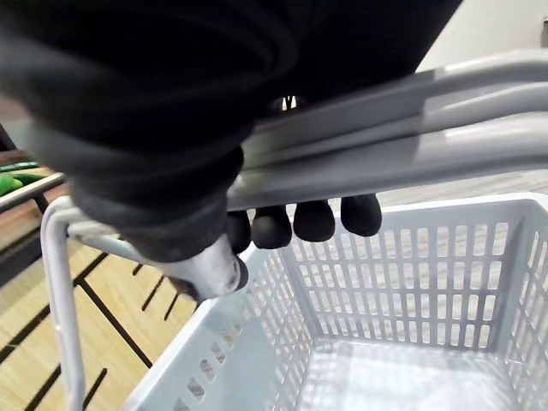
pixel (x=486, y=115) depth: 6.3 cm
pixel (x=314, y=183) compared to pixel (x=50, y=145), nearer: Pixel (x=50, y=145)
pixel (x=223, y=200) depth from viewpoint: 6.5 cm
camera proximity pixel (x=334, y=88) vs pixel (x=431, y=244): Pixel (x=334, y=88)
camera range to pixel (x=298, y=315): 33.5 cm
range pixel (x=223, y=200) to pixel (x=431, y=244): 26.4 cm
